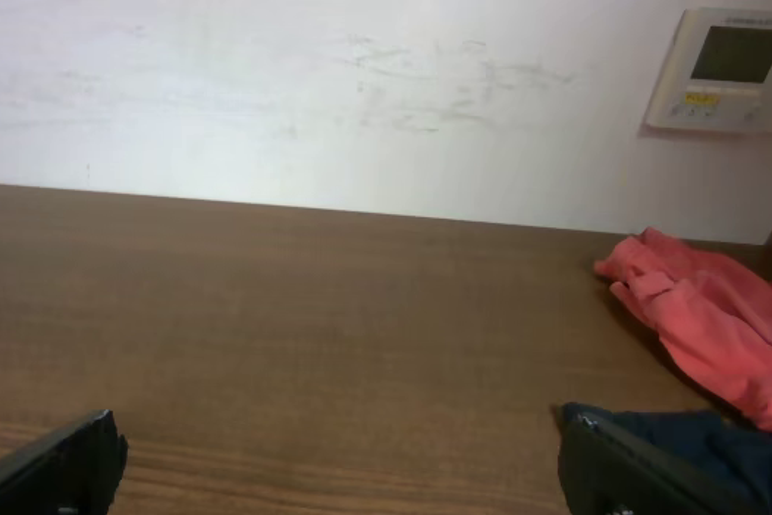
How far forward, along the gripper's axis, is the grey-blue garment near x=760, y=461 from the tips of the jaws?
14.0 cm
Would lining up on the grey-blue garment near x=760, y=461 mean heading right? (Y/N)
Y
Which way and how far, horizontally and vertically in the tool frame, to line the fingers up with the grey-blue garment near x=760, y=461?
25.3 cm right / 15.8 cm down
